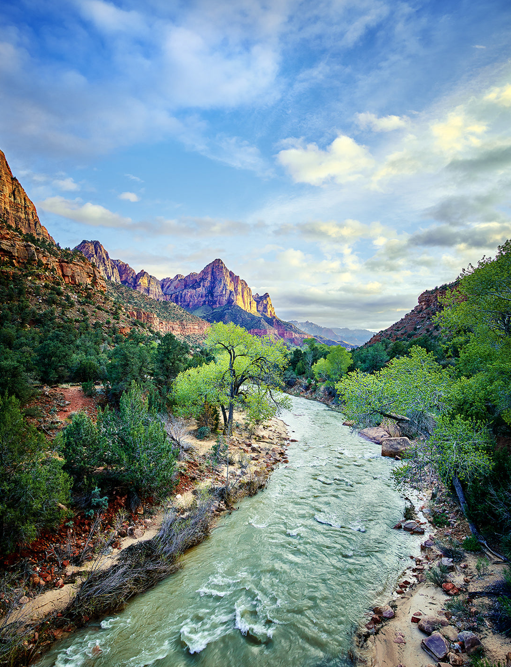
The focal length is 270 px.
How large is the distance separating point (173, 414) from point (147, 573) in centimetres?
1330

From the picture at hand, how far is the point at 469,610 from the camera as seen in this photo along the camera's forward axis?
6.53 m

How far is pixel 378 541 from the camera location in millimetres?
10607

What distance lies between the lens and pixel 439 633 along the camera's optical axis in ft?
20.1

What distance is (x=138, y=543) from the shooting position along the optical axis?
9.38 metres

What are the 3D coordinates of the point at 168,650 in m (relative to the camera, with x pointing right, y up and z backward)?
(-2.02, -7.38, -6.73)

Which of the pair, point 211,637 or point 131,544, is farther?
point 131,544

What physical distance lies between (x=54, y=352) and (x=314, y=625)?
22863mm

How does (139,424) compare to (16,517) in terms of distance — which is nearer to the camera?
(16,517)

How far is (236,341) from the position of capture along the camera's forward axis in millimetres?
18925

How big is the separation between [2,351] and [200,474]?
1313cm

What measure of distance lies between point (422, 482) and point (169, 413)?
1585cm

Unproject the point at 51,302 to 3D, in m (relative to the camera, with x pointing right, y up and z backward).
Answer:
(-29.87, 4.54, -40.36)

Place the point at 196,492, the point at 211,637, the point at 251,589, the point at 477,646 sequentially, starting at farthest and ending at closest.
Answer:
the point at 196,492
the point at 251,589
the point at 211,637
the point at 477,646

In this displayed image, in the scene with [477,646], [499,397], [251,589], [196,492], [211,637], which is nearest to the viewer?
[477,646]

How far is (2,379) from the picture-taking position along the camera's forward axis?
1429 centimetres

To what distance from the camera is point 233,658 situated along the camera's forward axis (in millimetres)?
6586

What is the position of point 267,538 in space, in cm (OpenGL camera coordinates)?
(44, -781, -1084)

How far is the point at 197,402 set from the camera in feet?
68.0

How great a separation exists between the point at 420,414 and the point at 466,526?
394cm

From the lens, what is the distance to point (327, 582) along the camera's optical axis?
8.70 meters

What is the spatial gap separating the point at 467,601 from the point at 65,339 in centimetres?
3489

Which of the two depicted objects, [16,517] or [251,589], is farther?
[251,589]
